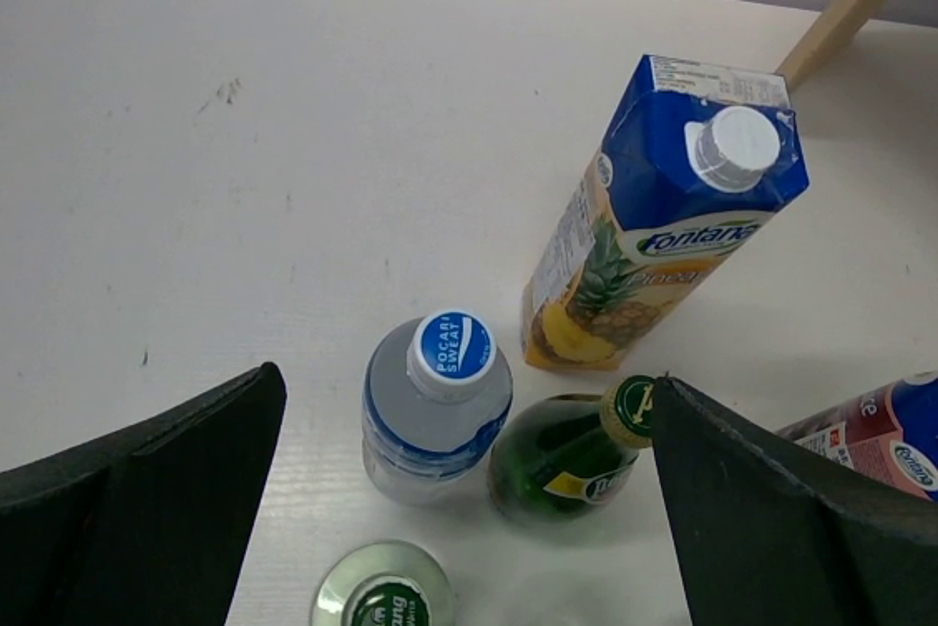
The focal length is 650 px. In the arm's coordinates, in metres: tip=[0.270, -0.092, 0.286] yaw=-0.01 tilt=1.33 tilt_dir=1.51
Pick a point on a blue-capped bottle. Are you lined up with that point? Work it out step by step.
Blue-capped bottle: pixel (439, 376)
Where the gripper would land if lowered straight down: (387, 529)
Error right in the image ~ 0.002 m
Error up in the image ~ 0.026 m
Image right, in the arm's axes = (cos(yaw), sin(yaw)) = (cos(-0.01), sin(-0.01)) = (1.000, -0.010)
Image up, in the arm's axes = (-sin(yaw), cos(yaw)) = (0.010, 1.000)
Move = error right * image right + error up * image up = 0.002 * (1.000, -0.010) + 0.026 * (0.010, 1.000) = (0.002, 0.026) m
New position = tip + move = (0.270, -0.092) + (0.002, 0.026) = (0.272, -0.066) m
Length of the move = sqrt(0.002**2 + 0.026**2) = 0.026 m
Lined up (within 0.02 m)? 0.026 >= 0.02, so no
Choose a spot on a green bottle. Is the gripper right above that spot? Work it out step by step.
Green bottle: pixel (561, 462)
Where the gripper would land if lowered straight down: (387, 529)
Error right in the image ~ 0.071 m
Error up in the image ~ 0.020 m
Image right, in the arm's axes = (cos(yaw), sin(yaw)) = (cos(-0.01), sin(-0.01)) = (1.000, -0.010)
Image up, in the arm's axes = (-sin(yaw), cos(yaw)) = (0.010, 1.000)
Move = error right * image right + error up * image up = 0.071 * (1.000, -0.010) + 0.020 * (0.010, 1.000) = (0.071, 0.019) m
New position = tip + move = (0.270, -0.092) + (0.071, 0.019) = (0.341, -0.073) m
Length of the move = sqrt(0.071**2 + 0.019**2) = 0.073 m
Lined up (within 0.02 m)? 0.073 >= 0.02, so no
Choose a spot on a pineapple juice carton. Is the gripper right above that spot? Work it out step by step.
Pineapple juice carton: pixel (698, 160)
Where the gripper would land if lowered straight down: (387, 529)
Error right in the image ~ 0.096 m
Error up in the image ~ 0.116 m
Image right, in the arm's axes = (cos(yaw), sin(yaw)) = (cos(-0.01), sin(-0.01)) = (1.000, -0.010)
Image up, in the arm's axes = (-sin(yaw), cos(yaw)) = (0.010, 1.000)
Move = error right * image right + error up * image up = 0.096 * (1.000, -0.010) + 0.116 * (0.010, 1.000) = (0.097, 0.115) m
New position = tip + move = (0.270, -0.092) + (0.097, 0.115) = (0.367, 0.023) m
Length of the move = sqrt(0.097**2 + 0.115**2) = 0.150 m
Lined up (within 0.02 m)? 0.150 >= 0.02, so no
